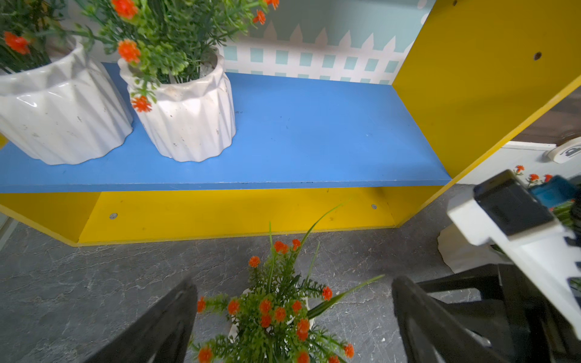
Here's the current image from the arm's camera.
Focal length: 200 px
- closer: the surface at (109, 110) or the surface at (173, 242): The surface at (109, 110).
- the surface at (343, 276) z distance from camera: 12.2in.
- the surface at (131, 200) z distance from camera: 12.4in.
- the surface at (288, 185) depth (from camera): 8.8in.
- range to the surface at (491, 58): 8.4in.
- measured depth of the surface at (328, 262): 12.6in.
